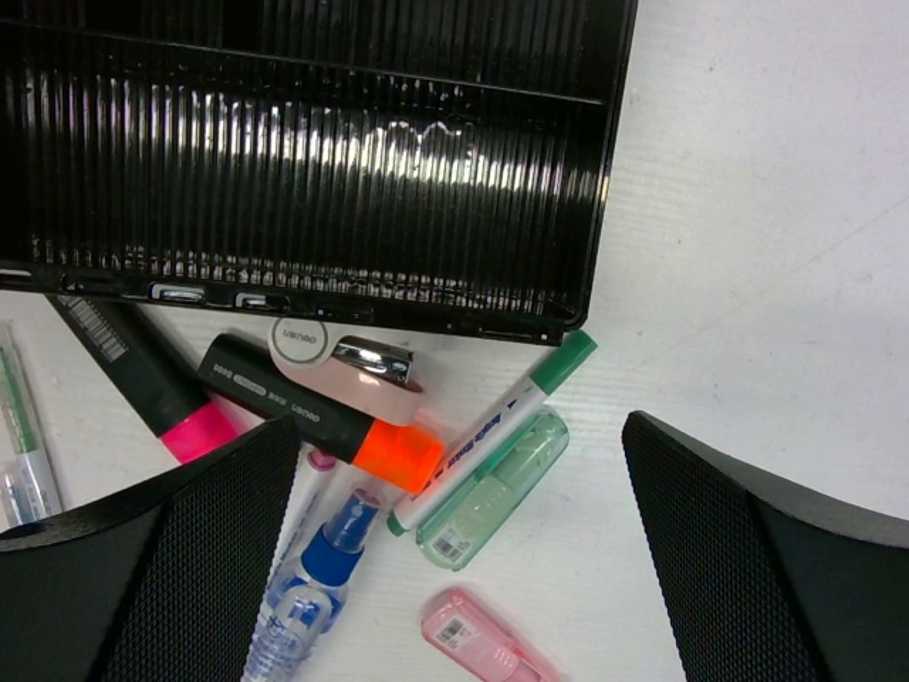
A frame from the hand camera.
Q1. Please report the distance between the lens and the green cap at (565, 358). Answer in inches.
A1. around 9.4 inches

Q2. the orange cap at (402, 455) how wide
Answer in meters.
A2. around 0.031 meters

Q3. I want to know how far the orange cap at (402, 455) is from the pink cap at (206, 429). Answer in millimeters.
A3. around 81 millimeters

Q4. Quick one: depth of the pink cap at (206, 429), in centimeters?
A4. around 22.7 centimeters

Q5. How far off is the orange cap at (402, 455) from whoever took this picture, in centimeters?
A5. around 23.4 centimeters

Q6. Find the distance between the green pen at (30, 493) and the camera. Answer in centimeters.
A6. around 24.0 centimeters

